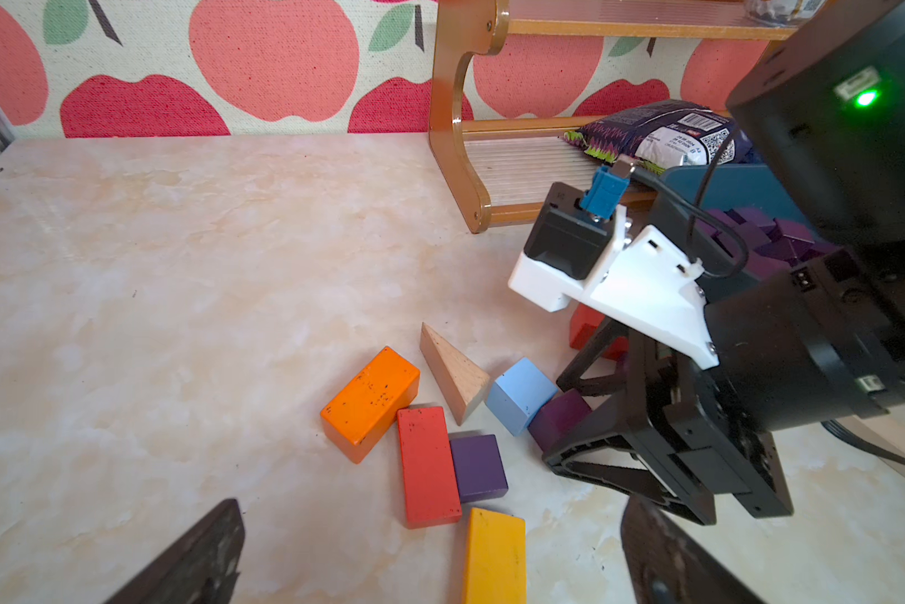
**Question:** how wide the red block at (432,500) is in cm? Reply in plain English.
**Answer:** Looks like 2.9 centimeters.

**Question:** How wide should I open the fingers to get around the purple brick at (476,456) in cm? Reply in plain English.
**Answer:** About 2.7 centimeters, judging by the image.

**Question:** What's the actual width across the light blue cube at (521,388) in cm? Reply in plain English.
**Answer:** Probably around 3.9 centimeters.

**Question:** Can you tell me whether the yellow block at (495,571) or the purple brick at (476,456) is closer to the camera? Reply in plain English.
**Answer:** I'd say the yellow block.

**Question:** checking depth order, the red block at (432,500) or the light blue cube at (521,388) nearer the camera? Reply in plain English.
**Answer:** The nearer one is the red block.

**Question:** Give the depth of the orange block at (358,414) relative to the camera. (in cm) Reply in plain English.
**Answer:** It's 21.5 centimeters away.

